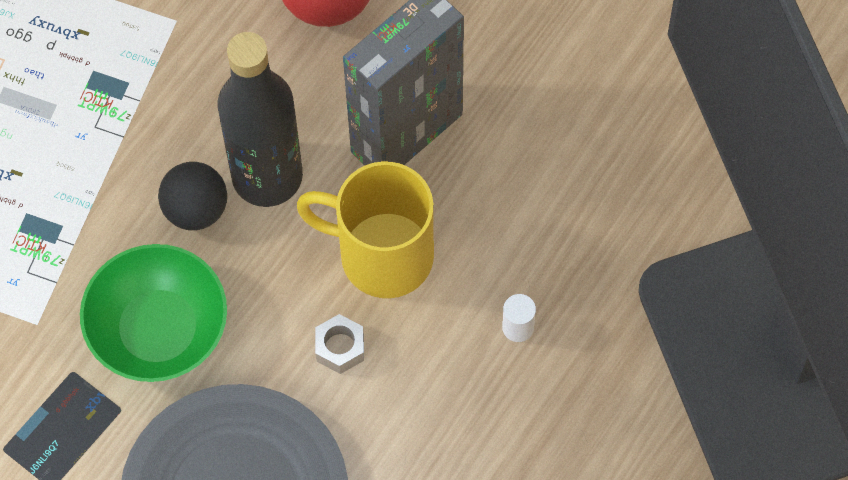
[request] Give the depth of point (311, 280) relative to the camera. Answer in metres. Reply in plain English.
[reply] That's 2.08 meters.
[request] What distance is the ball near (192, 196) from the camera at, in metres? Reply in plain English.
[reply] About 2.05 meters.
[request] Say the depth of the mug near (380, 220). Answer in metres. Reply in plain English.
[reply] 2.10 meters, roughly.
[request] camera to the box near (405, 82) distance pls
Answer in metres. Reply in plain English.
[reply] Its depth is about 1.98 meters.
